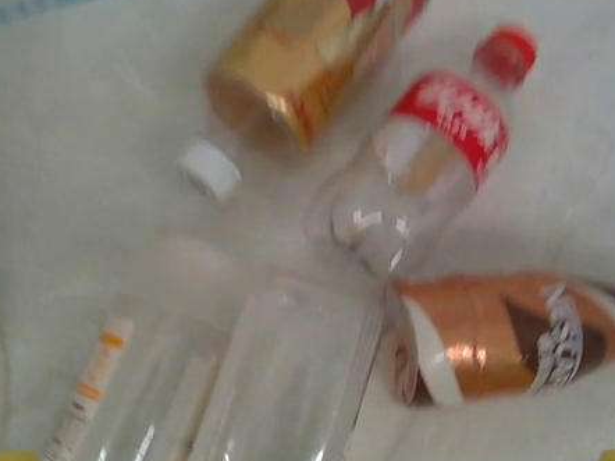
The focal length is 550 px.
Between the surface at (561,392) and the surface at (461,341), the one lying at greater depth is the surface at (561,392).
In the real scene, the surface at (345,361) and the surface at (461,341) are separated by 4.7 cm, point to point.
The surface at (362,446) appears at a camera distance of 26.1 cm.
